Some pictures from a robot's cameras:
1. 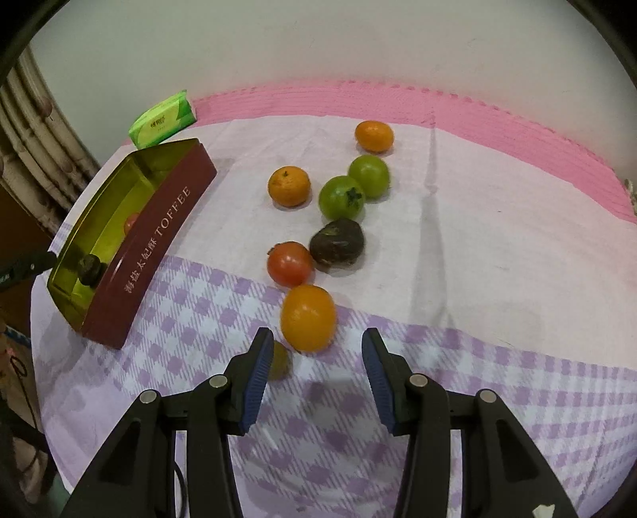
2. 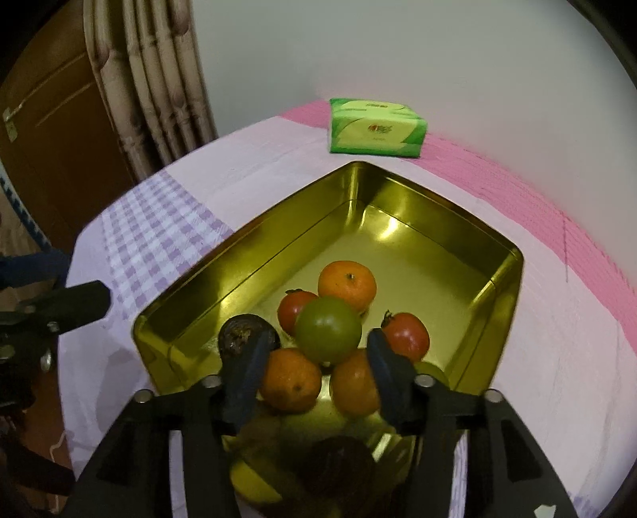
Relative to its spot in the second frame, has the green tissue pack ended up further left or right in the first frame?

left

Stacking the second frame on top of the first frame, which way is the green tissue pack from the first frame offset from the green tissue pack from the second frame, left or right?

left

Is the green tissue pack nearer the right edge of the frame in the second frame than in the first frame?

yes

